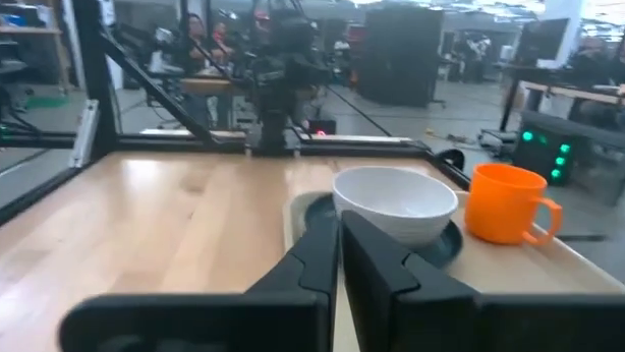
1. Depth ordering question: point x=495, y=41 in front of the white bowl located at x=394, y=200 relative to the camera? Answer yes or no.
No.
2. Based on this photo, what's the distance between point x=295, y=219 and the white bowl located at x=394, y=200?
I'd say 0.14 m.
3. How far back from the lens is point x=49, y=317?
Depth: 0.28 m.
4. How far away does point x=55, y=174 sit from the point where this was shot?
Estimated at 0.55 m.
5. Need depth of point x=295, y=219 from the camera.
Maybe 0.46 m.
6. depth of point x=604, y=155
I'd say 2.68 m.
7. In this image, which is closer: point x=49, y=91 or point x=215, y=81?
Point x=215, y=81, I think.
